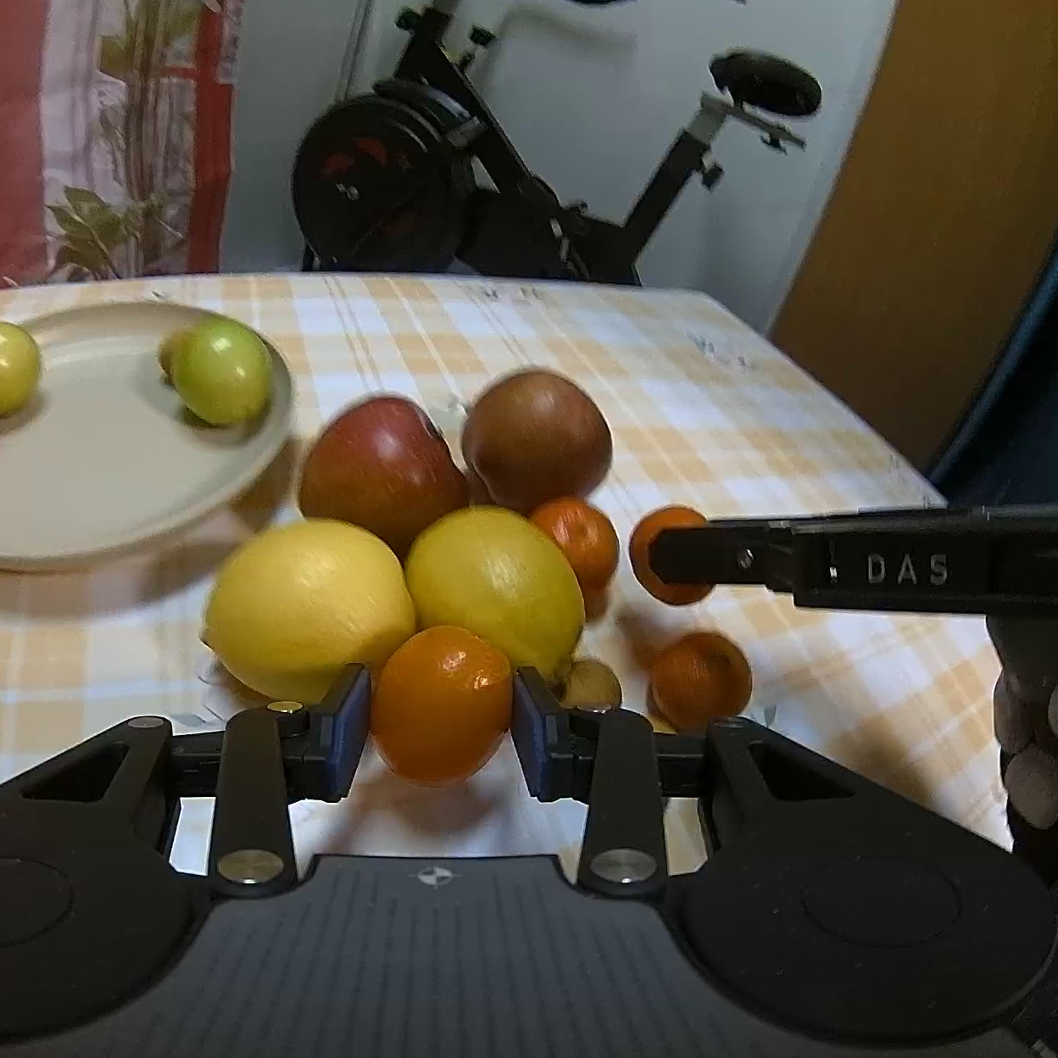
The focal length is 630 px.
<question>Which side of the image is free of the beige plate at pixel <103, 466>, left or right?</question>
<answer>right</answer>
<question>Compared with the larger orange at pixel <442, 692>, does the red apple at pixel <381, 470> have more room between it and the photo's bottom edge?</question>
<answer>yes</answer>
<question>If your eyes travel down the frame, which of the larger orange at pixel <442, 692> or the red apple is the final one they meet?</question>
<answer>the larger orange</answer>
<question>To tow the beige plate at pixel <103, 466> further from the centre of the photo, which side of it should the rope be tied to, left or right?</question>
<answer>left</answer>
